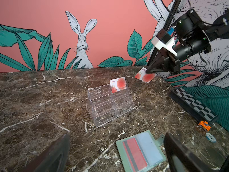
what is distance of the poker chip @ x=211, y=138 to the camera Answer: From the look of it, the poker chip @ x=211, y=138 is 45.2 cm from the camera.
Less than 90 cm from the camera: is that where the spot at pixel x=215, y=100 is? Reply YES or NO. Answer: YES
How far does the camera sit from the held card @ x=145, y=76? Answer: The z-distance from the camera to the held card @ x=145, y=76 is 39.6 cm.
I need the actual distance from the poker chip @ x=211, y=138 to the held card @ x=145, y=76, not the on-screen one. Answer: Between the poker chip @ x=211, y=138 and the held card @ x=145, y=76, the distance is 42.0 cm.
